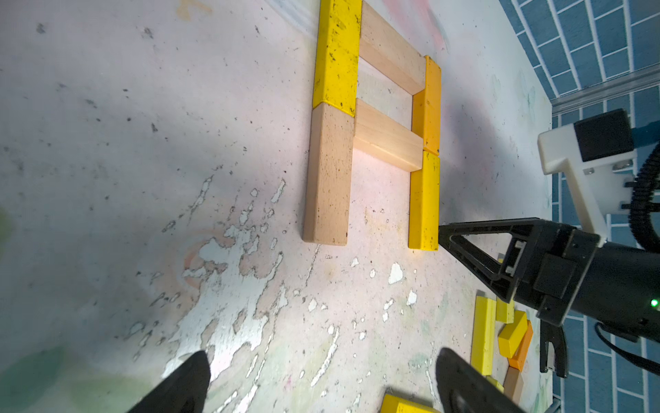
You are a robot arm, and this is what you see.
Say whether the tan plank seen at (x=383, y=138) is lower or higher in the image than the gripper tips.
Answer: higher
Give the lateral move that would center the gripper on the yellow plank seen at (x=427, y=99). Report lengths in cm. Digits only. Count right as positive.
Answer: +10.4
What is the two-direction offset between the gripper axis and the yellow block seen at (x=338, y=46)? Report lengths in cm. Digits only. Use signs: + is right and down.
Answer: [+1.1, -11.7]
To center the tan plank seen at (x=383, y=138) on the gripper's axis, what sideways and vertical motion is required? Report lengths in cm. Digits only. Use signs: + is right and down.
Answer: [+5.0, -5.9]
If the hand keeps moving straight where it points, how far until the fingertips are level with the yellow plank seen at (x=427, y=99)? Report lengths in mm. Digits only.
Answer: 194
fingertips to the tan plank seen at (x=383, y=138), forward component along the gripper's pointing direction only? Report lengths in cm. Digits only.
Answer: 13.5
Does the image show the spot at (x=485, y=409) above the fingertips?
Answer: no
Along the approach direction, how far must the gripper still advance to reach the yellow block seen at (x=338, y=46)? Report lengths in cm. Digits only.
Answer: 13.7
